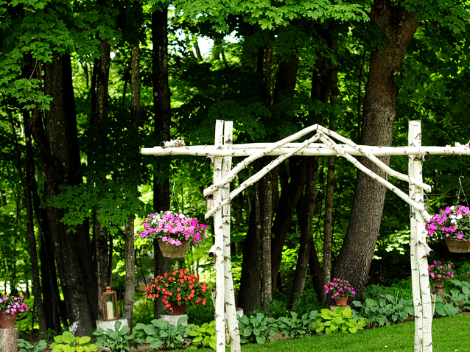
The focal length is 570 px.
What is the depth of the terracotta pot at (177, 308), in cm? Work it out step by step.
Edge pixels: (168, 309), (185, 309)
Actual size ≈ 24.3 cm
Size in the image = 185 - 168 = 17 px
Distance from the camera = focal length × actual size / size in the image = 570 × 24.3 / 17 = 814.8 cm
